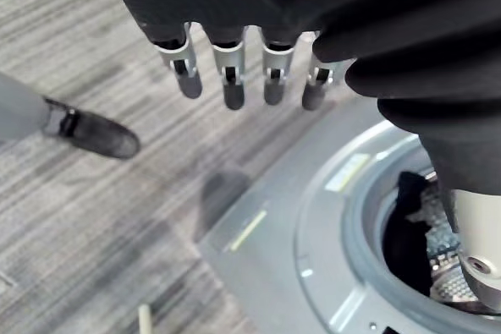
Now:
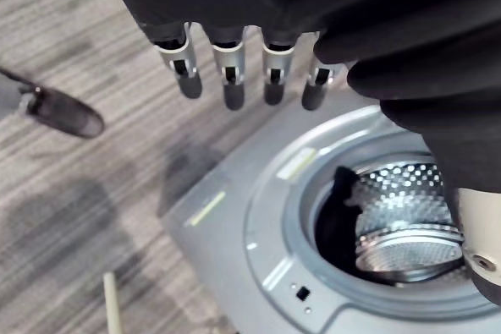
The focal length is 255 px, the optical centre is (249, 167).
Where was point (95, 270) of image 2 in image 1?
[130, 303]
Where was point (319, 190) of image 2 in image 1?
[382, 201]
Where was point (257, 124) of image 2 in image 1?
[294, 137]
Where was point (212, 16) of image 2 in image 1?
on the gripper
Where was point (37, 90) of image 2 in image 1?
[71, 112]
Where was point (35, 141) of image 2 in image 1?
[70, 166]
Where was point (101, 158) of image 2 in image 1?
[135, 181]
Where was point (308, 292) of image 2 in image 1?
out of view
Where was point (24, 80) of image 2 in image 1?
[59, 104]
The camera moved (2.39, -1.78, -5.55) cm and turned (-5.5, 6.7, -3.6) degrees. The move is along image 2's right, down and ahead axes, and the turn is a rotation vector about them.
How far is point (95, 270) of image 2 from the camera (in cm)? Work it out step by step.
Same point in image 1: (130, 303)
Lens distortion: small
With the camera's turn undone = (130, 303) rotated by (5.5, -6.7, 3.6) degrees = (90, 272)
Shift in x = 90 − 95 = -5 px, too small to triangulate
Depth by eye ≈ 57.7 cm
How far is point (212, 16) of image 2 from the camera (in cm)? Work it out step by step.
Same point in image 1: it moves with the camera, so can't triangulate
Depth by eye ≈ 7.4 cm
